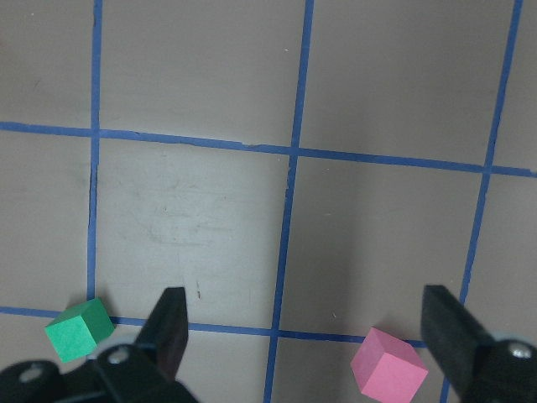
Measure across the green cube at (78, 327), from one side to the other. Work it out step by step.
True size ≈ 6.1 cm
Opposite edges: (68, 308), (92, 351)
Apparent size = √((92 - 68)² + (351 - 308)²) = 49 px
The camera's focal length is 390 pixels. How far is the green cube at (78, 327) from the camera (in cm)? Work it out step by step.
Depth = focal length · true size / apparent size = 390 · 6.1 / 49 = 48.6 cm
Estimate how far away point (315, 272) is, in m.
0.496
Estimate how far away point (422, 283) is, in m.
0.503
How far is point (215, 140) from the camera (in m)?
0.465
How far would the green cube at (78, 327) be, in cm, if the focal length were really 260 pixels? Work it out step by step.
Depth = focal length · true size / apparent size = 260 · 6.1 / 49 = 32.4 cm
